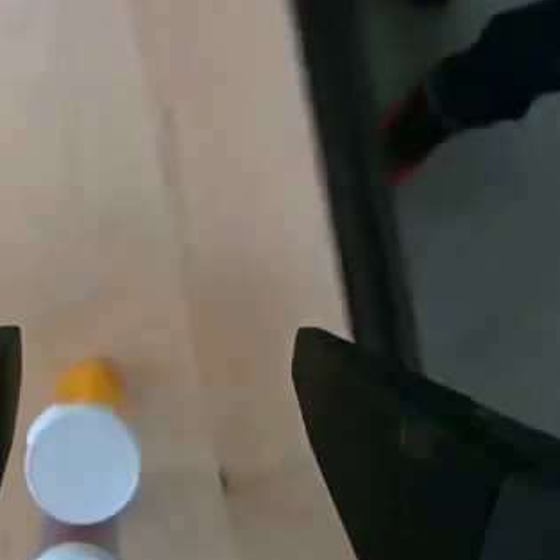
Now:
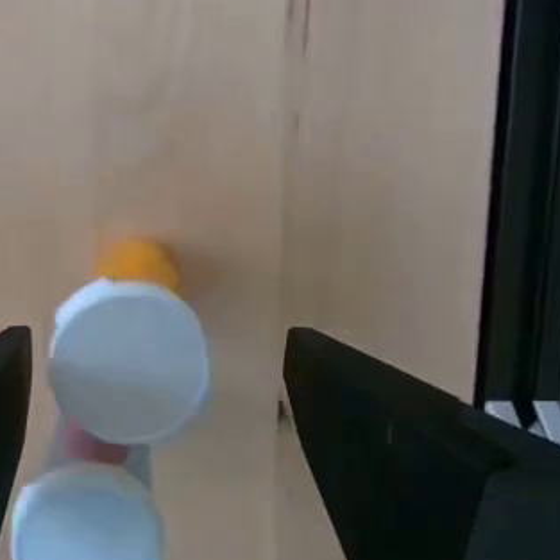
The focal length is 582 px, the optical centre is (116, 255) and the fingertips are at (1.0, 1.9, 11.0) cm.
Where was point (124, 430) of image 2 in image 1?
[87, 514]
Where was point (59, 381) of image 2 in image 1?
[37, 488]
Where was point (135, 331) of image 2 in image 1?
[83, 443]
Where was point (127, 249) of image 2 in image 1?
[78, 369]
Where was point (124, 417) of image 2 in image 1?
[86, 505]
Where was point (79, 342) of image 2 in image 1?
[44, 457]
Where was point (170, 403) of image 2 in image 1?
[117, 491]
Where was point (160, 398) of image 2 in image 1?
[109, 488]
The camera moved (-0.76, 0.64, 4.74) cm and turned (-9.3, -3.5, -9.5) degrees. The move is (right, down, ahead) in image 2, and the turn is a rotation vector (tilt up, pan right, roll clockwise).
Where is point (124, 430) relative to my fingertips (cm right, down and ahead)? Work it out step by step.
Match in image 1: (87, 514)
Lens distortion: small, but the parallax is too slight for a reliable depth
Depth by eye ≈ 9.5 cm
Right of the camera = (x - centre x) * depth / focal length = (124 - 116) * 9.5 / 582 = 0.1 cm
Down from the camera = (y - centre y) * depth / focal length = (430 - 255) * 9.5 / 582 = 2.9 cm
Offset = (right, down, depth) - fingertips = (0.1, 2.9, 9.5) - (1.0, 1.9, 11.0) = (-0.9, 1.0, -1.5) cm
Would closing now pinch that exact spot? yes
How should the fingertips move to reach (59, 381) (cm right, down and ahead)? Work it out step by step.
Match in image 1: (37, 488)
Lens distortion: small, but the parallax is too slight for a reliable depth
Depth by eye ≈ 9.5 cm
Right of the camera = (x - centre x) * depth / focal length = (59 - 116) * 9.5 / 582 = -0.9 cm
Down from the camera = (y - centre y) * depth / focal length = (381 - 255) * 9.5 / 582 = 2.1 cm
Offset = (right, down, depth) - fingertips = (-0.9, 2.1, 9.5) - (1.0, 1.9, 11.0) = (-1.9, 0.2, -1.5) cm
Would closing now pinch that exact spot? yes
